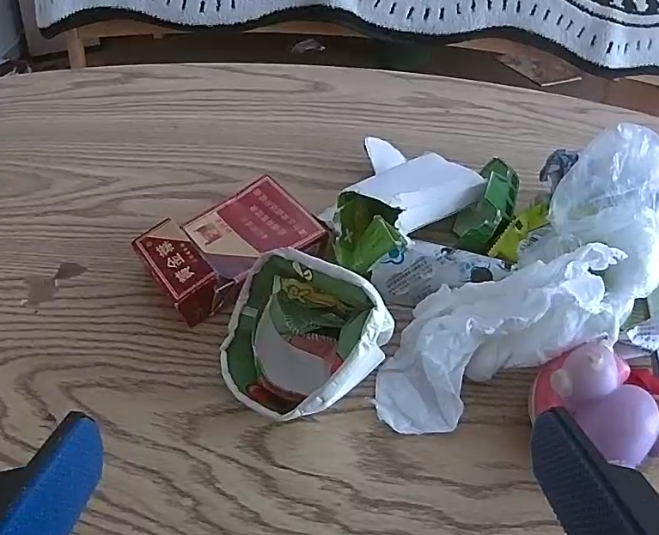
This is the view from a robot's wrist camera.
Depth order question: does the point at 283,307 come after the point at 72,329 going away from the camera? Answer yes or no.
No
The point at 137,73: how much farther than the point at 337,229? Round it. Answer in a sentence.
Taking the point at 337,229 as the reference, the point at 137,73 is farther away by 7 in.
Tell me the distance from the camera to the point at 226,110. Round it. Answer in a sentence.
In this image, the depth of the point at 226,110 is roughly 17 in.
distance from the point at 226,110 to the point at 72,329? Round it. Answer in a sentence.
From the point at 226,110 to the point at 72,329 it is 9 in.
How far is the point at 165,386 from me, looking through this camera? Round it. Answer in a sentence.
The distance between the lens and the point at 165,386 is 10 in.
